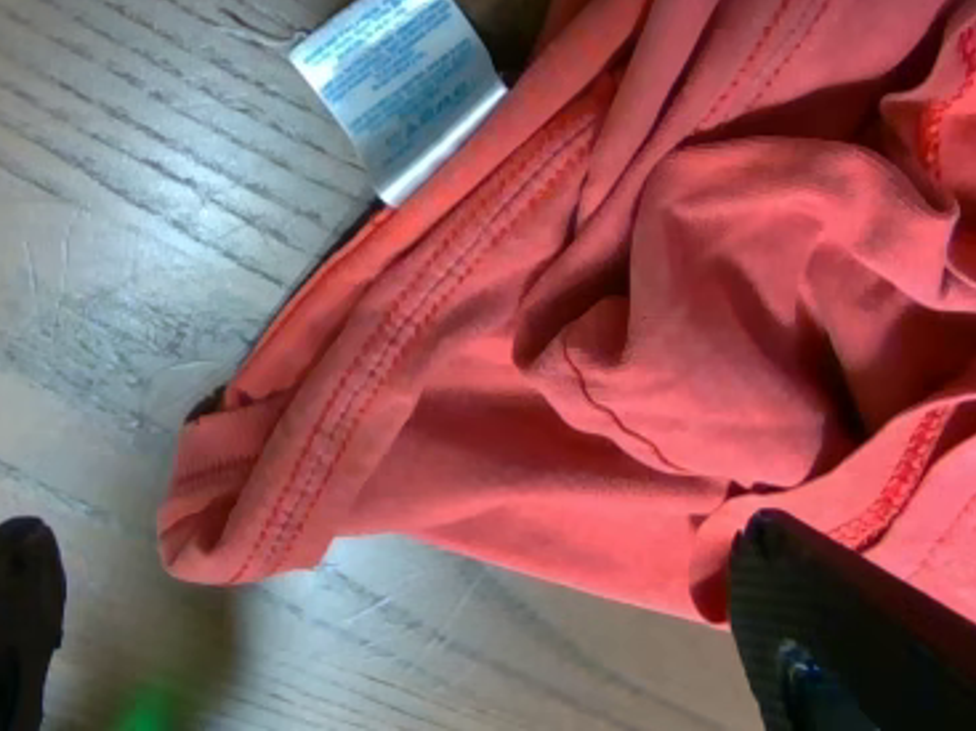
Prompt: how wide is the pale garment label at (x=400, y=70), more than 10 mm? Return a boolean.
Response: true

